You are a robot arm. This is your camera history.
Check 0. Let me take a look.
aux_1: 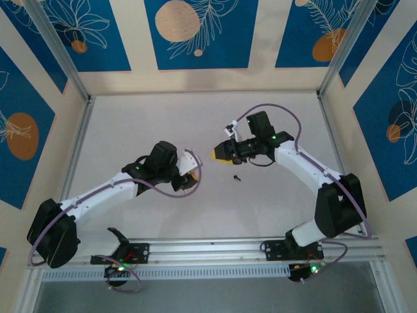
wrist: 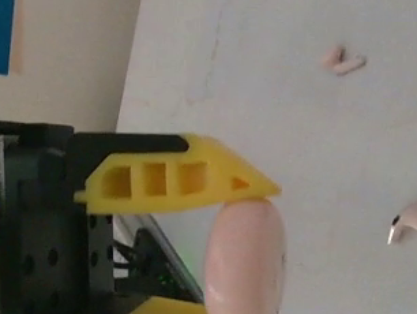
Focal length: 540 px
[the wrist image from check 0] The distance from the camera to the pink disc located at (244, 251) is 6.5 in.
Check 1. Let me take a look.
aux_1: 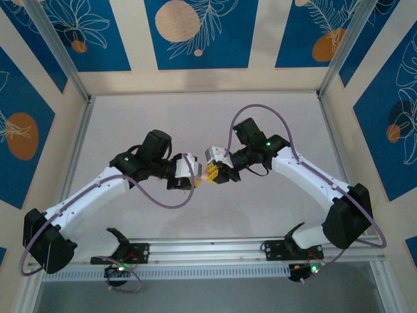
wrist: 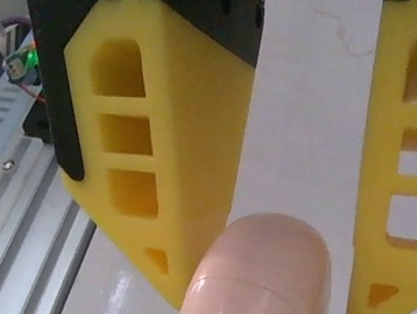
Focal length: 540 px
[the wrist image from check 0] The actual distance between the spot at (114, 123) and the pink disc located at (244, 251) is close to 25.0 in.
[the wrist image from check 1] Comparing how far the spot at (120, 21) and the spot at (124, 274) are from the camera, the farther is the spot at (124, 274).
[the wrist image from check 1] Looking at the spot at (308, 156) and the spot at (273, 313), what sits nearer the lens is the spot at (273, 313).
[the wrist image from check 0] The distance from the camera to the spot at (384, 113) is 12.2 in.
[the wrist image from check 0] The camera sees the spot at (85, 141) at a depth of 6.8 in.
